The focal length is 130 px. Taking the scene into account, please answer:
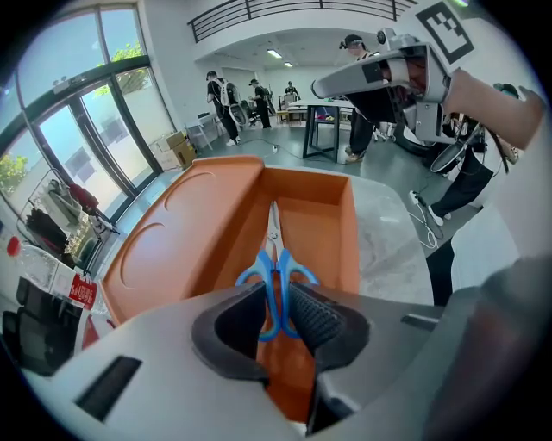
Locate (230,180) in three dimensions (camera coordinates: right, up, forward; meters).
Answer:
(-0.059, 0.052, 0.161)

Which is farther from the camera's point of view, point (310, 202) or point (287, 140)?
point (287, 140)

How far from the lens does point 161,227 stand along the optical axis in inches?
4.82

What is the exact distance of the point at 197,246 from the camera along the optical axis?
0.342 feet

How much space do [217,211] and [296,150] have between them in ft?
7.191

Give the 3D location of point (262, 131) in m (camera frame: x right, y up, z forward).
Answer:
(-0.347, 2.291, 2.975)

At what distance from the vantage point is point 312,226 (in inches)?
6.58

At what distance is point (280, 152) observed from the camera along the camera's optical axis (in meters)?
1.953

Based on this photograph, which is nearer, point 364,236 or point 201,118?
point 364,236

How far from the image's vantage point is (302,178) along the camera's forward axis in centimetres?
17.1

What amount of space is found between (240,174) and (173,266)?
0.133m

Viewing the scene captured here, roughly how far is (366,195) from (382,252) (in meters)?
0.111

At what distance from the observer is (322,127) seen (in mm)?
2681

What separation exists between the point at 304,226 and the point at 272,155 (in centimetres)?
203.8

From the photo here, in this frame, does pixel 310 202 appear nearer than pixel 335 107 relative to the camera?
Yes

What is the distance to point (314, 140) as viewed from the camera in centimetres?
204.7

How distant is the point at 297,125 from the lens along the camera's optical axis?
3.017 metres

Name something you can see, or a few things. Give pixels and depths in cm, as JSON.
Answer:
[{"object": "orange container", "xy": [322, 217], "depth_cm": 17.3}]
